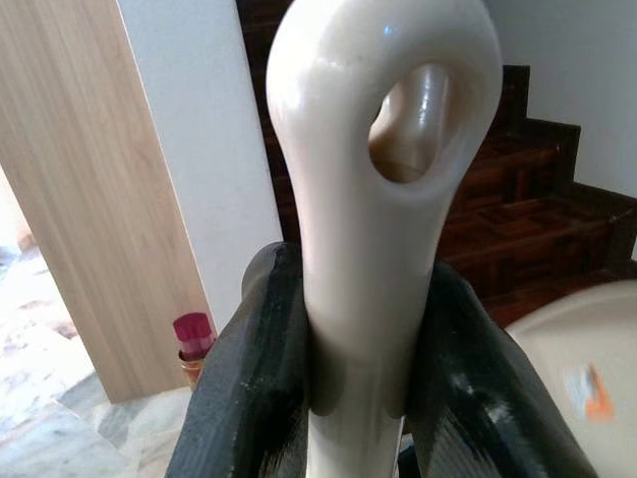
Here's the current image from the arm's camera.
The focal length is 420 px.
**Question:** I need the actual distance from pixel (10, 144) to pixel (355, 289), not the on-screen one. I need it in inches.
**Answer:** About 44.1 in

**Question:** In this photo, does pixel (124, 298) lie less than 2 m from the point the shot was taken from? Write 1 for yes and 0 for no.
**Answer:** 1

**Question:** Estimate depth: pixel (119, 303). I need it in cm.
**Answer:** About 109.9 cm

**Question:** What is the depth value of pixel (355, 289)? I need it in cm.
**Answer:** About 6.2 cm

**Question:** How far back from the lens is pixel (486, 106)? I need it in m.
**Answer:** About 0.062 m

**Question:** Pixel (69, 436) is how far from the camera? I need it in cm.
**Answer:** About 111.7 cm

